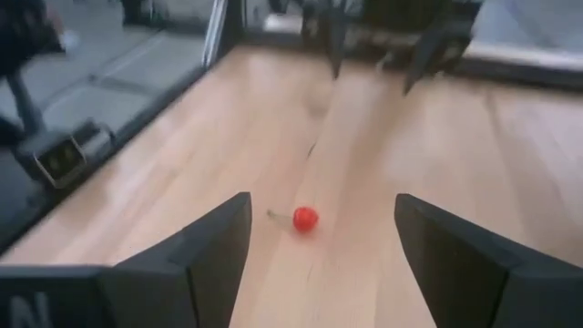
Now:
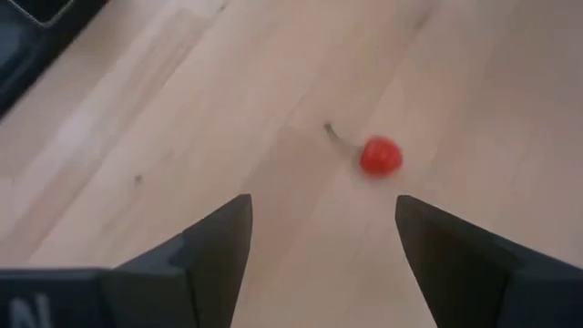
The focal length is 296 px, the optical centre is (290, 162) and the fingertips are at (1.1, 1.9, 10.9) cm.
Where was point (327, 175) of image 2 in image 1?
[274, 241]
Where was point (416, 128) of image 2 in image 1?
[323, 203]
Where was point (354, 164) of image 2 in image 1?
[290, 231]
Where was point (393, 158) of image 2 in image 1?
[313, 216]
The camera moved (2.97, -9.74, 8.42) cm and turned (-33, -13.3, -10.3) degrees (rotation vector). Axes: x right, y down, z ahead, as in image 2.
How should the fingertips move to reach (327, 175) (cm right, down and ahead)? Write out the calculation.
In image 1: (274, 241)
Lens distortion: small
With the camera's turn undone = (274, 241) rotated by (33, 13.3, 10.3) degrees = (347, 68)
Disparity in y = 68 - 175 = -107 px
Pixels from centre = 68 - 162 = -94 px
Depth = (focal length · move down - pixels from centre · move ahead) / disparity = (296 · (-9.74) - (-94) · 8.42) / (-107) = (-2883.04 - (-791.48)) / (-107) = -2091.56 / (-107) = 19.5 cm
Right of the camera = (x - centre x) · depth / focal length = (327 - 290) · 19.5 / 296 = 2.4 cm
Down from the camera = (y - centre y) · depth / focal length = (175 - 162) · 19.5 / 296 = 0.9 cm
Offset = (right, down, depth) - fingertips = (2.4, 0.9, 19.5) - (1.1, 1.9, 10.9) = (1.3, -1.0, 8.6) cm
Between the fingers? no
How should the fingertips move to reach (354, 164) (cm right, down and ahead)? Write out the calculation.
In image 1: (290, 231)
Lens distortion: small
With the camera's turn undone = (290, 231) rotated by (33, 13.3, 10.3) degrees = (366, 60)
Disparity in y = 60 - 164 = -104 px
Pixels from centre = 60 - 162 = -102 px
Depth = (focal length · move down - pixels from centre · move ahead) / disparity = (296 · (-9.74) - (-102) · 8.42) / (-104) = (-2883.04 - (-858.84)) / (-104) = -2024.2 / (-104) = 19.5 cm
Right of the camera = (x - centre x) · depth / focal length = (354 - 290) · 19.5 / 296 = 4.2 cm
Down from the camera = (y - centre y) · depth / focal length = (164 - 162) · 19.5 / 296 = 0.1 cm
Offset = (right, down, depth) - fingertips = (4.2, 0.1, 19.5) - (1.1, 1.9, 10.9) = (3.1, -1.8, 8.6) cm
Between the fingers? no
